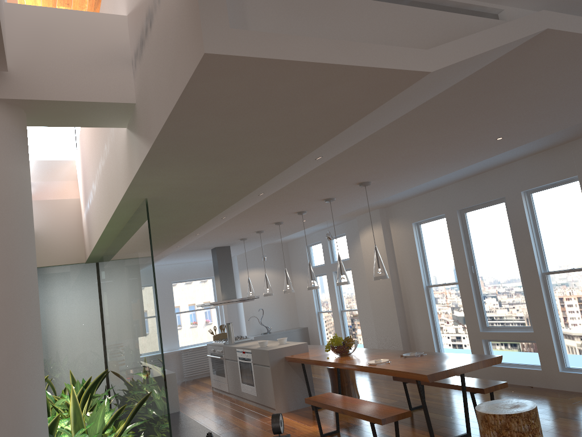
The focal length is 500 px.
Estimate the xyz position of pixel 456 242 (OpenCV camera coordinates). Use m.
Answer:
(2.33, 0.34, 7.09)

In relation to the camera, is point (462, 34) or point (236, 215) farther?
point (236, 215)

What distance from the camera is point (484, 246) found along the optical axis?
6.75m

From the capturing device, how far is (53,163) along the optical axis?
6.53 m

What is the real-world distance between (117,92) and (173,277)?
9.09 meters

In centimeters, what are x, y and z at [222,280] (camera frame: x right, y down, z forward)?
(-121, 110, 892)

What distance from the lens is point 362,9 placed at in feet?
6.48

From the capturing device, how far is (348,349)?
599cm

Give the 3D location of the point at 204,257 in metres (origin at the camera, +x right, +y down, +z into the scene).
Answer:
(-1.82, 0.82, 10.59)

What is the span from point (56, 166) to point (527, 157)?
5874 millimetres

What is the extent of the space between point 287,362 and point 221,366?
2.19 m

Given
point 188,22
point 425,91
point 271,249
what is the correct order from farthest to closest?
point 271,249 > point 425,91 > point 188,22

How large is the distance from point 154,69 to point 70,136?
6.44 m

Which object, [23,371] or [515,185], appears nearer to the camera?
[23,371]

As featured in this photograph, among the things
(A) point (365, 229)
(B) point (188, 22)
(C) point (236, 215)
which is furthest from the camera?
(A) point (365, 229)

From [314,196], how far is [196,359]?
272 inches

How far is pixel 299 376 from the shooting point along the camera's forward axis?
6828 millimetres

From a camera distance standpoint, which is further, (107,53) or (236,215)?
(236,215)

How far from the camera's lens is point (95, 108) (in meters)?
2.52

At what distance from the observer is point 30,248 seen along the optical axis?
7.55 ft

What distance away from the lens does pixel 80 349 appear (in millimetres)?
6150

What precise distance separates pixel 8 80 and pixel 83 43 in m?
0.40

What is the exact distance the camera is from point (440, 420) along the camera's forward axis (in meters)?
5.30
